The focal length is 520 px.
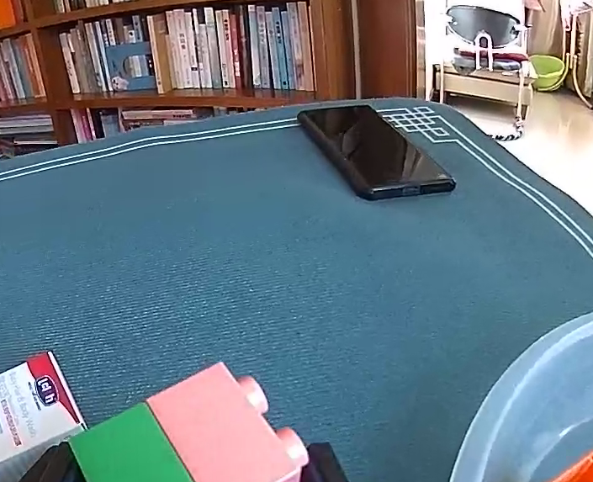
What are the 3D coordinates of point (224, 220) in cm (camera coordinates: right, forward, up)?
(-4.6, 33.1, 1.3)

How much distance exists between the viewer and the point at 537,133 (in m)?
2.965

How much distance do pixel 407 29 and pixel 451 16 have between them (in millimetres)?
1812

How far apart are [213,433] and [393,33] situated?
1.229 meters

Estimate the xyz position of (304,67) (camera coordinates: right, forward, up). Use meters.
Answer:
(0.030, 1.116, 0.387)

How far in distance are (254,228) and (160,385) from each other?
0.441 ft

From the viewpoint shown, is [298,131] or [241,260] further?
[298,131]

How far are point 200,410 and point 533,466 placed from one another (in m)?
0.128

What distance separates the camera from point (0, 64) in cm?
140.0

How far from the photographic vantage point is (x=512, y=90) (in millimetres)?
2923

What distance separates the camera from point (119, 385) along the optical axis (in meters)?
0.213

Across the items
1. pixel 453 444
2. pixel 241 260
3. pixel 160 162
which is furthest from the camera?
pixel 160 162

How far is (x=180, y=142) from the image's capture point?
0.454m

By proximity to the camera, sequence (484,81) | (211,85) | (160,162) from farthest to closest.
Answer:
(484,81), (211,85), (160,162)

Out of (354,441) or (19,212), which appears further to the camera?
(19,212)

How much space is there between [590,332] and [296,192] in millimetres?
227

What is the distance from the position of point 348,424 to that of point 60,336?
0.491 ft

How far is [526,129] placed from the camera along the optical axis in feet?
9.869

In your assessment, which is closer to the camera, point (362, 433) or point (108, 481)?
point (108, 481)

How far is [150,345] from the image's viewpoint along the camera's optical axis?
234 mm

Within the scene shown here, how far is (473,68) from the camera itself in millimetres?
2815

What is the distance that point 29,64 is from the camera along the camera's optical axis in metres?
1.353

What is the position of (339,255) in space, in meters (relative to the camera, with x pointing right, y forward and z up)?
(0.025, 0.296, -0.008)
